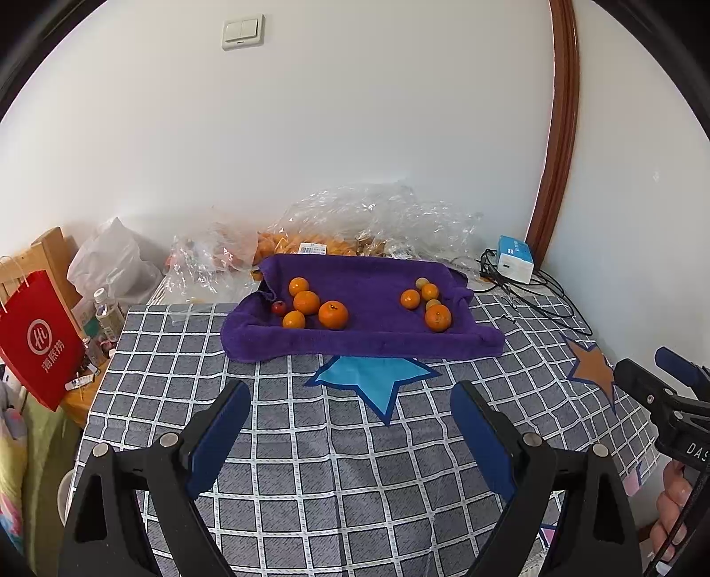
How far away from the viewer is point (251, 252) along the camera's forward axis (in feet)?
1.560

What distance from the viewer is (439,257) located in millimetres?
581

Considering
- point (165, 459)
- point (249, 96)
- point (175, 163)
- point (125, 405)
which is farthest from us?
point (175, 163)

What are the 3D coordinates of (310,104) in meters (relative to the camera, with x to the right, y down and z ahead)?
(-0.084, -0.422, 0.449)

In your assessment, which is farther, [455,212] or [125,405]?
[455,212]

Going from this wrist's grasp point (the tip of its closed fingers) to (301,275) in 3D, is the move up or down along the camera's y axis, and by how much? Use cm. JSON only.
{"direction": "up", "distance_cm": 9.3}

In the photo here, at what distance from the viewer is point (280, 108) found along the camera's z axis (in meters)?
0.444

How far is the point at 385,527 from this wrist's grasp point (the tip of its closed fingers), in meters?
0.180

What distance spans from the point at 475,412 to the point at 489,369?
0.312m

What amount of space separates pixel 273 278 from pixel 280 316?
0.271 ft

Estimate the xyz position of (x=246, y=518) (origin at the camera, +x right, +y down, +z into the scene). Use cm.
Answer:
(-9.7, 19.7, 18.5)

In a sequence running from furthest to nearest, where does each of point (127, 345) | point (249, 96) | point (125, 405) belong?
point (249, 96) → point (127, 345) → point (125, 405)

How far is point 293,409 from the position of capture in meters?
0.288

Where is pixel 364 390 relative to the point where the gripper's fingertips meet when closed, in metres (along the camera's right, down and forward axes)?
(0.017, 0.065, 0.189)

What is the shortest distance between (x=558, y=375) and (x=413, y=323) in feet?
0.851

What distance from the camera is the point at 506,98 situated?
0.440m

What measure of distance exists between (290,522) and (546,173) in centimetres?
90.3

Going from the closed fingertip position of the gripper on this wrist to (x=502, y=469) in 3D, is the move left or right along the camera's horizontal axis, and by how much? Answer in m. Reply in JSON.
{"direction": "right", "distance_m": 0.046}

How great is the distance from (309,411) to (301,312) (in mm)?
145

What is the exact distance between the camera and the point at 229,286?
1.423 ft

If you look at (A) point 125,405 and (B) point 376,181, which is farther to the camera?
(B) point 376,181

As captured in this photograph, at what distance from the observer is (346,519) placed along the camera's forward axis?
195 mm

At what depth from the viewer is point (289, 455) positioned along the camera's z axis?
0.243 meters

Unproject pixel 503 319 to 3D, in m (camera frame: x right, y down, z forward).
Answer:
(0.272, 0.021, 0.431)

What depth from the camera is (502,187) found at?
1.942 feet

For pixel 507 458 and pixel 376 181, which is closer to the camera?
pixel 507 458

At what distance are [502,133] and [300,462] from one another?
777 mm
